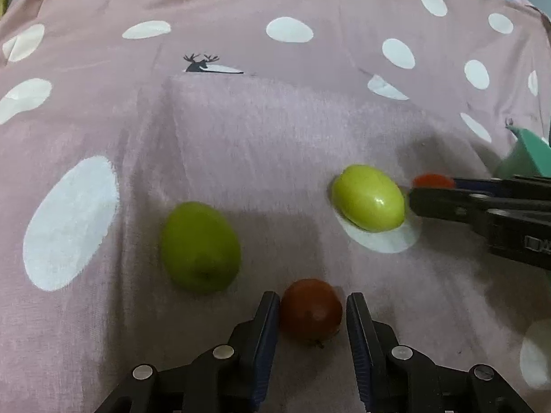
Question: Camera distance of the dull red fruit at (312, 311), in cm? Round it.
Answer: 11 centimetres, roughly.

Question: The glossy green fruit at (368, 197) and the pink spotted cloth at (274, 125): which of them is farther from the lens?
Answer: That's the pink spotted cloth.

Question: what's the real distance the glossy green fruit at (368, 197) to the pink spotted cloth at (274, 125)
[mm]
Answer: About 84 millimetres apart.

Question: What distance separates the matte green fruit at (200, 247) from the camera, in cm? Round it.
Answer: I'd say 10 centimetres.

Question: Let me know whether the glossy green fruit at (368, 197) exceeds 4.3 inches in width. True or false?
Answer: false

